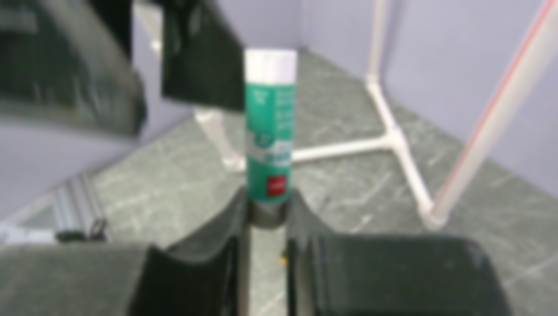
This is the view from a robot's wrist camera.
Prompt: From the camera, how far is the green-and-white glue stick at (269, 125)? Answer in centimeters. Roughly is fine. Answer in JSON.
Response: {"result_cm": 11}

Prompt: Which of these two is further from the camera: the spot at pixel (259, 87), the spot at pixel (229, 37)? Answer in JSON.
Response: {"result": "spot at pixel (229, 37)"}

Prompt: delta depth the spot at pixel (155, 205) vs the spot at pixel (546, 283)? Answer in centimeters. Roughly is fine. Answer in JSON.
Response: {"result_cm": 19}

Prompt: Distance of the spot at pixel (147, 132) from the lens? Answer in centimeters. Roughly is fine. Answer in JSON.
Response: {"result_cm": 75}

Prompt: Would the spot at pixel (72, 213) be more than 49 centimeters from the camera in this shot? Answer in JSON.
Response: {"result": true}

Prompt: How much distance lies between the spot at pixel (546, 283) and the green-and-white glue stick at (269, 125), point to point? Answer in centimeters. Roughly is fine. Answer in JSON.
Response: {"result_cm": 58}

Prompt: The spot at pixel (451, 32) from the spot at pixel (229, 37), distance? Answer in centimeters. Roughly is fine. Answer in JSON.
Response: {"result_cm": 53}

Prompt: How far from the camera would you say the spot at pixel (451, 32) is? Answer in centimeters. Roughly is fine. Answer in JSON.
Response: {"result_cm": 52}

